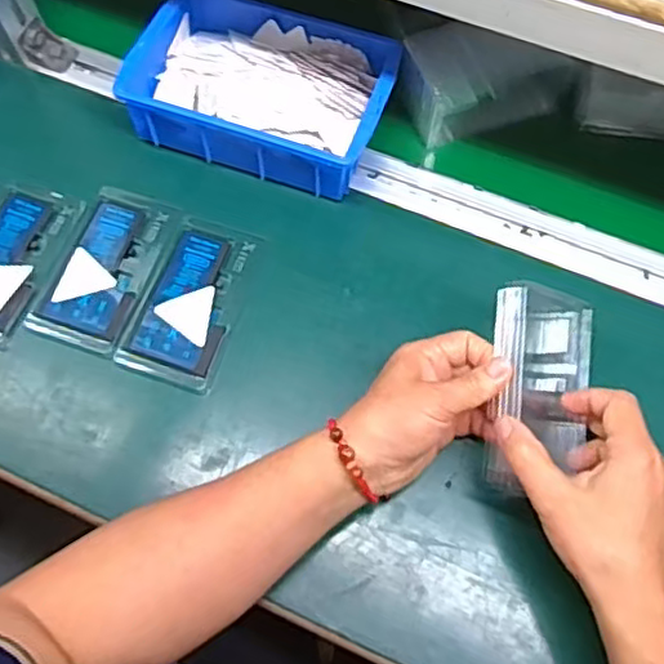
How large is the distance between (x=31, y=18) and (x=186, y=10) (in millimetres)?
137

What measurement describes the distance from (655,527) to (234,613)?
0.239 meters

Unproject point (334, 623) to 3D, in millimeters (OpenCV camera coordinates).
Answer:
(2, 172, 476)

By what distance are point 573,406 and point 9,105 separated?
52.3cm

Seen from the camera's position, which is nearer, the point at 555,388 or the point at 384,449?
the point at 384,449

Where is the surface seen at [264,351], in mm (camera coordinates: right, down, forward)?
(-48, 12, 532)

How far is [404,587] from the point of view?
48.5 centimetres

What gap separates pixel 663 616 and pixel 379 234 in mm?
316

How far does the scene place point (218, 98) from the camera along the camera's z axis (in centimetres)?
55.5

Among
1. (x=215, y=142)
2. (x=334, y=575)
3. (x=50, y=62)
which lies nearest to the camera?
(x=334, y=575)

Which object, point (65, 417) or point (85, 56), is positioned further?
point (85, 56)

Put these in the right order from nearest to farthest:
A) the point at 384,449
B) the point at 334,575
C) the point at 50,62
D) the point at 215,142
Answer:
the point at 384,449 < the point at 334,575 < the point at 215,142 < the point at 50,62

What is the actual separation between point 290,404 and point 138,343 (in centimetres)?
11.8

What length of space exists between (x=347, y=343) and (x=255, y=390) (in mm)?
73

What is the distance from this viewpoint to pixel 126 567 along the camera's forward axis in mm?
433

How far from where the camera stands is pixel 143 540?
17.40 inches

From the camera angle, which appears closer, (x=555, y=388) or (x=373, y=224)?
(x=555, y=388)

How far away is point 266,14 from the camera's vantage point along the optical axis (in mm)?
592

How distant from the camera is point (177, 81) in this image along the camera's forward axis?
1.899 feet

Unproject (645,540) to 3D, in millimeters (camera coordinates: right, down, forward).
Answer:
(165, 107, 407)

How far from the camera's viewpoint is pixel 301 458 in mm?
453

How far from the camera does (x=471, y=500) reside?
1.663 ft

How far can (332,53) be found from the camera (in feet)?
1.908
